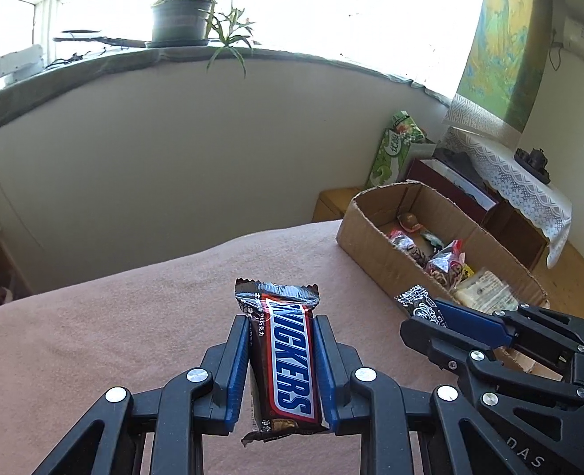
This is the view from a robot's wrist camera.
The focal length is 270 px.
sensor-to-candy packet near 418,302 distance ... 0.145 meters
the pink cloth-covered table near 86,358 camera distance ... 0.161 meters
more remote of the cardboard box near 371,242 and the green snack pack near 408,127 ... the green snack pack
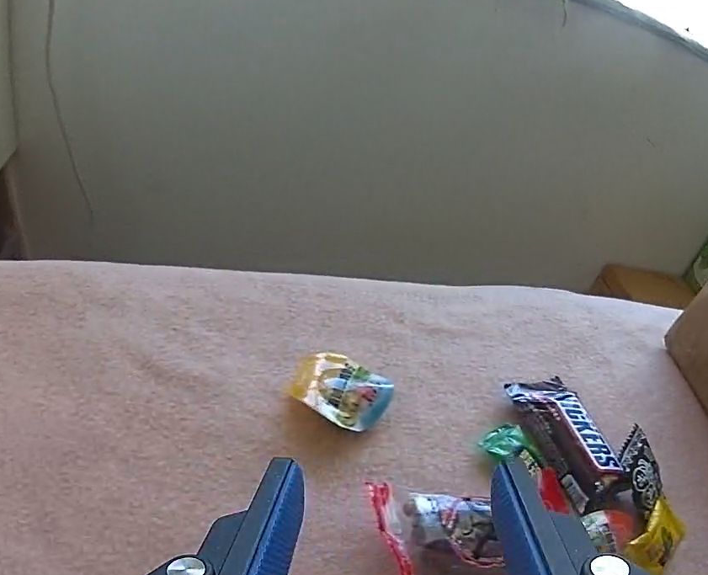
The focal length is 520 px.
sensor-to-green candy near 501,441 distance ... 0.223 meters
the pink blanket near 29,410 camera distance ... 0.193 meters
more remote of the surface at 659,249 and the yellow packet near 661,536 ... the surface at 659,249
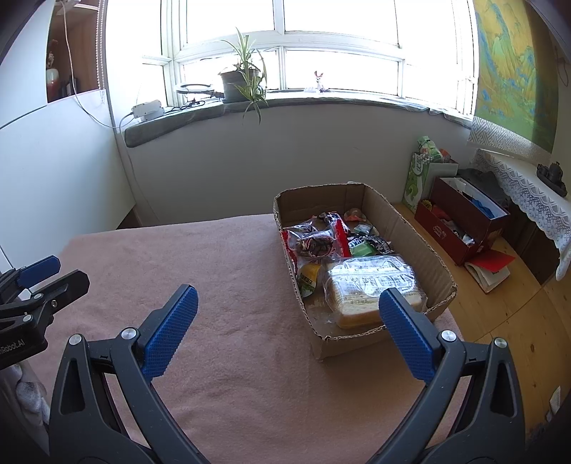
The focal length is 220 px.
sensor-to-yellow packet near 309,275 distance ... 0.253 meters
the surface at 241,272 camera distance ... 0.306 meters
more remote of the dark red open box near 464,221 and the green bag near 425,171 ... the green bag
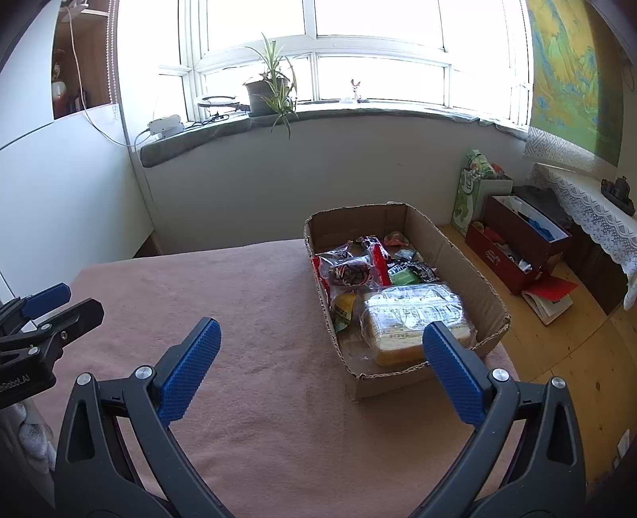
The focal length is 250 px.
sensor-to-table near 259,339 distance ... 0.264 meters
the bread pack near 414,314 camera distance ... 0.223 meters
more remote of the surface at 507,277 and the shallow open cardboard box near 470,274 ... the surface at 507,277
